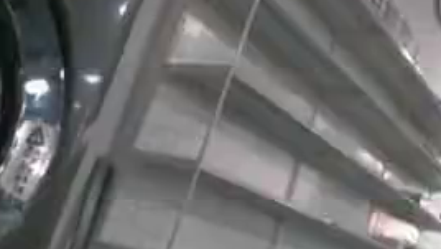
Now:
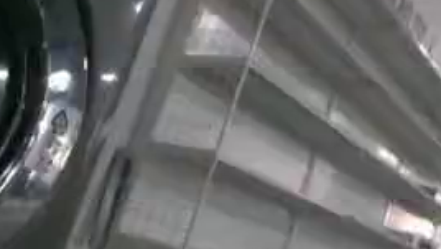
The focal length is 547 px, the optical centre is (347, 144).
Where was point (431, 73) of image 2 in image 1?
[416, 79]
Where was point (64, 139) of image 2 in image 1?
[43, 148]
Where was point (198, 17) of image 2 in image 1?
[181, 25]
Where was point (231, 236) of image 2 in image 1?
[214, 244]
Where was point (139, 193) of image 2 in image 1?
[120, 202]
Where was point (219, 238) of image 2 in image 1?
[202, 246]
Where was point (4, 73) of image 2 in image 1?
out of view
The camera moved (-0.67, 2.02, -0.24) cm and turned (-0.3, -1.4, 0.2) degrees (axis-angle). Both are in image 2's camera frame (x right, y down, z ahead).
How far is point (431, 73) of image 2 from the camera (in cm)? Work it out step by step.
In image 1: (416, 79)
Lens distortion: small
Without the rotation = (416, 79) rotated by (0.3, 1.4, -0.2) degrees = (429, 76)
Disparity in y = 76 - 73 = 3 px, too small to triangulate
Depth ≈ 303.8 cm
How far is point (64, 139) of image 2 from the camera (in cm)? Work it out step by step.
In image 1: (43, 148)
Lens distortion: small
Without the rotation = (43, 148) rotated by (0.3, 1.4, -0.2) degrees = (60, 146)
Disparity in y = 146 - 139 = 7 px, too small to triangulate
Depth ≈ 72.1 cm
